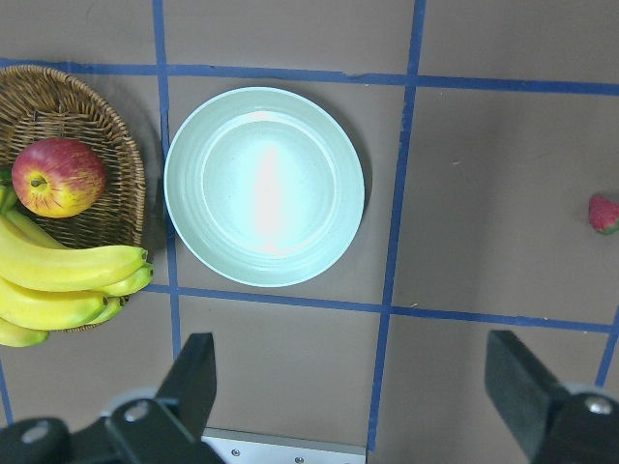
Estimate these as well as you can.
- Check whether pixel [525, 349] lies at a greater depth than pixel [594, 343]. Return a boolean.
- False
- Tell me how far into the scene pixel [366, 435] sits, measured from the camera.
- 21.5 in
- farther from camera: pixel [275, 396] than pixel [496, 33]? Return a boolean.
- True
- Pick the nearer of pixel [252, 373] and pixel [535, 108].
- Pixel [535, 108]
